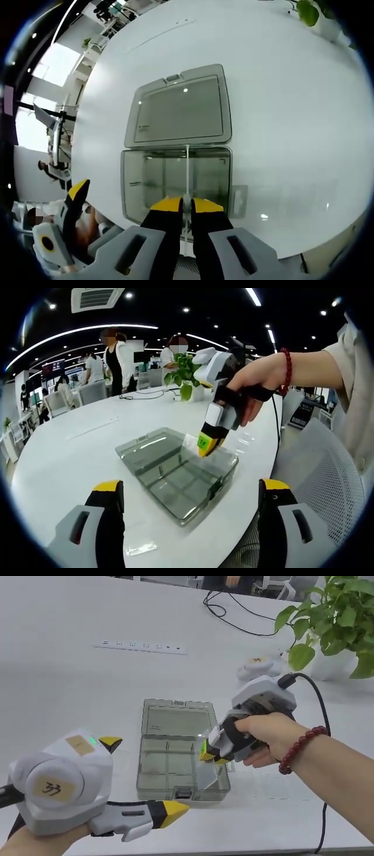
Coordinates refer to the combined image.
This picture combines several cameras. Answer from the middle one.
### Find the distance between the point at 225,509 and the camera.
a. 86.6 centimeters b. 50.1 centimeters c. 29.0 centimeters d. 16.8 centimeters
d

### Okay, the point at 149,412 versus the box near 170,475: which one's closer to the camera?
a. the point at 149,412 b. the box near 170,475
b

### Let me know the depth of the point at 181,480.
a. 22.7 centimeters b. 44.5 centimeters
a

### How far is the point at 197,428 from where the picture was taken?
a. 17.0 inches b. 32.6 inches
a

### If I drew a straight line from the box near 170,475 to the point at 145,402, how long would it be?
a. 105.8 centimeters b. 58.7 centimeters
b

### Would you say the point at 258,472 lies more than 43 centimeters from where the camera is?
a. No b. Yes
a

